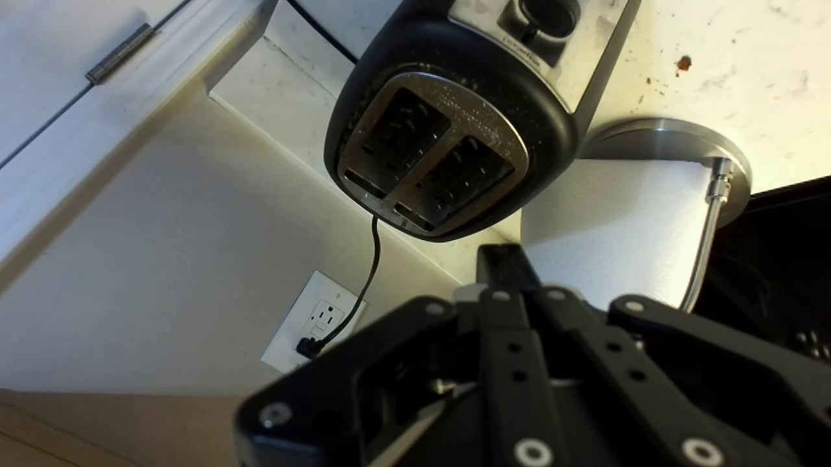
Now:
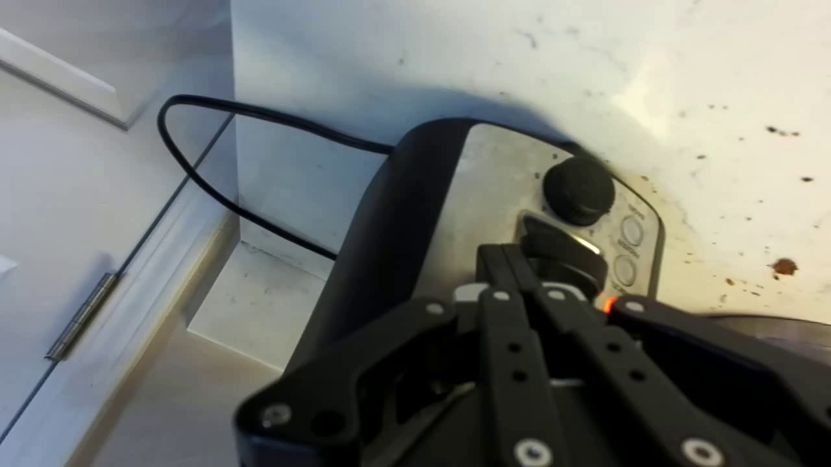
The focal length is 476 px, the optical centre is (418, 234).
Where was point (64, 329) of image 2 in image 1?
[101, 60]
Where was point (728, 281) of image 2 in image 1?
[648, 81]
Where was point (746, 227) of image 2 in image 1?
[670, 24]
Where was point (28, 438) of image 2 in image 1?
[62, 137]
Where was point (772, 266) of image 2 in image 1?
[677, 63]
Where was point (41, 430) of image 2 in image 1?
[75, 134]
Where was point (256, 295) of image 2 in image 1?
[272, 83]
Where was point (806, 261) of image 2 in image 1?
[697, 57]
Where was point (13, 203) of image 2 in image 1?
out of view
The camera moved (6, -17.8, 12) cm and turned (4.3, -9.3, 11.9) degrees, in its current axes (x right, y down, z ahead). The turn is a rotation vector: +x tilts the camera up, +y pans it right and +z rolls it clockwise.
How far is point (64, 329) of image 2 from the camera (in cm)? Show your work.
Same point in image 1: (101, 60)
Lens distortion: small
Corrected for the turn = (101, 60) rotated by (-4.3, 9.3, -11.9) degrees = (185, 166)
Disparity in y = 166 - 329 = -163 px
Pixels from centre = 166 - 234 = -68 px
Depth = (focal length · move down - pixels from centre · move ahead) / disparity = (476 · (-17.8) - (-68) · 12) / (-163) = (-8472.8 - (-816)) / (-163) = -7656.8 / (-163) = 47.0 cm
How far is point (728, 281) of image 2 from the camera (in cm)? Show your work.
Same point in image 1: (648, 81)
Lens distortion: small
Corrected for the turn = (648, 81) rotated by (-4.3, 9.3, -11.9) degrees = (707, 52)
Disparity in y = 52 - 281 = -229 px
Pixels from centre = 52 - 234 = -182 px
Depth = (focal length · move down - pixels from centre · move ahead) / disparity = (476 · (-17.8) - (-182) · 12) / (-229) = (-8472.8 - (-2184)) / (-229) = -6288.8 / (-229) = 27.5 cm
